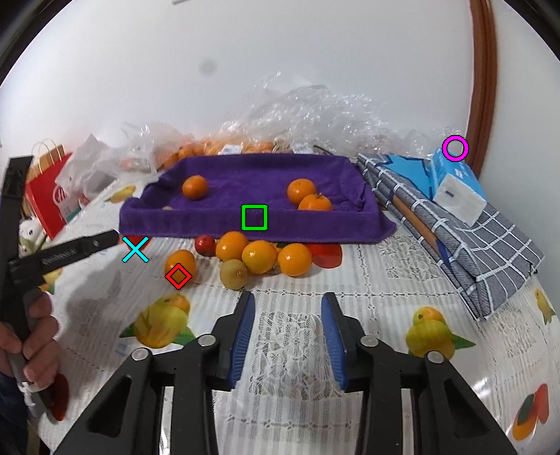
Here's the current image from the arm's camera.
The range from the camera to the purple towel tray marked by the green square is 25.1 centimetres.
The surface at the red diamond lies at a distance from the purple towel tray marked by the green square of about 10.5 centimetres.
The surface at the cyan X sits 25.5 centimetres from the camera.
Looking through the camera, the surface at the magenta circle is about 46.9 centimetres away.
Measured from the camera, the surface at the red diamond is 19.7 centimetres away.
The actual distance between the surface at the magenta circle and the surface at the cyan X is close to 76.4 centimetres.
